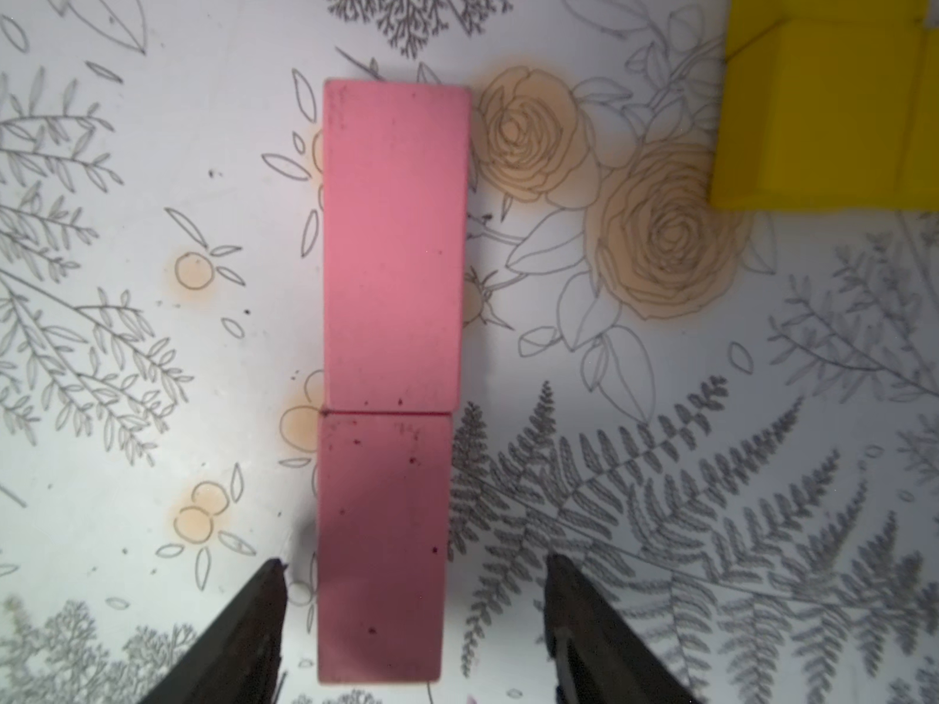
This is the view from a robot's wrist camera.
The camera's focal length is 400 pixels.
I'm trying to aim at the pink block at (396, 128) — tell me the sideways and up/down shift. Give it in mm. Positive means left and down.
(4, -90)
How far ahead, along the approach direction, is the pink block at (396, 128) from the gripper fingers (mm)?
24
